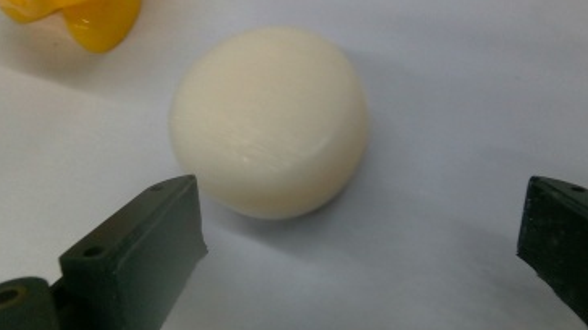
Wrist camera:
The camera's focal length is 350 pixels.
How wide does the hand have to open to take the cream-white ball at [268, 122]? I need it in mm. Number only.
62

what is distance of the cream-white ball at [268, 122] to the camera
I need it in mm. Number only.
109

